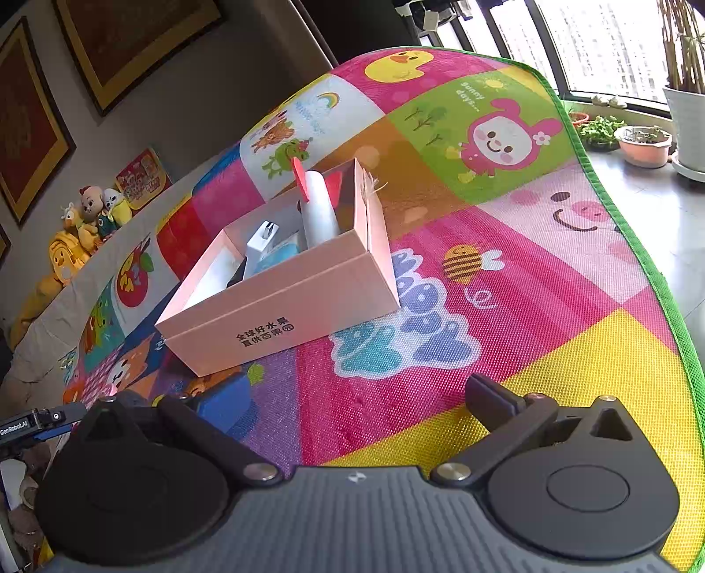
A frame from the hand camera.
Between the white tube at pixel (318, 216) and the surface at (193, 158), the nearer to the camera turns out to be the white tube at pixel (318, 216).
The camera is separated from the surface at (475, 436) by 13.1cm.
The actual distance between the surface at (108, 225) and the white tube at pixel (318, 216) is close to 142.4cm.
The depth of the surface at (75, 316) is 116.3cm.
